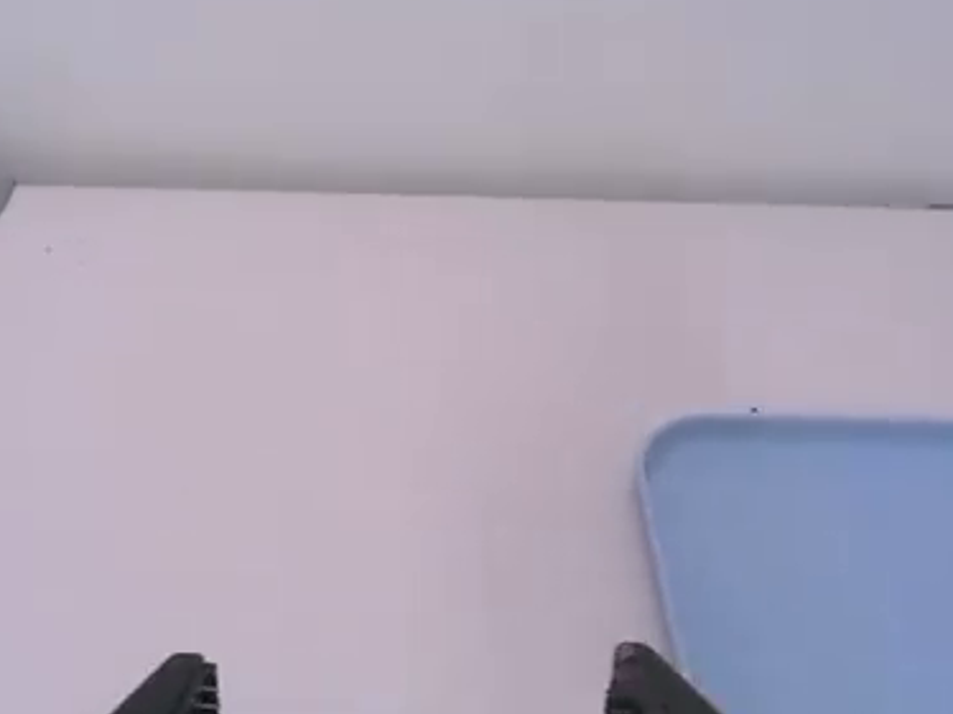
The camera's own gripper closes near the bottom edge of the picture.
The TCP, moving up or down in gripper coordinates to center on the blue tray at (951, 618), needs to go 184 mm down.
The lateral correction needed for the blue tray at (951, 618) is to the right.
